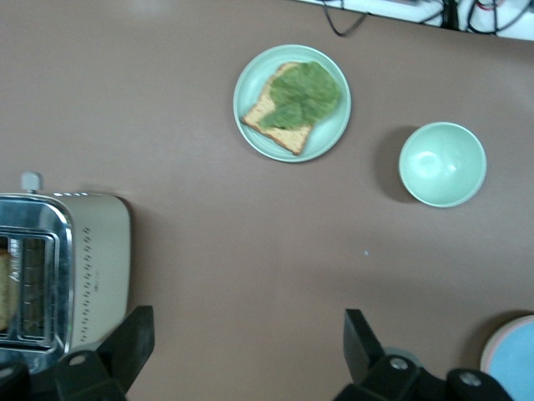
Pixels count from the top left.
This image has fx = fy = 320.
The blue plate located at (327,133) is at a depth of 56.0 cm.
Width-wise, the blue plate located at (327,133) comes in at 20.1 cm.
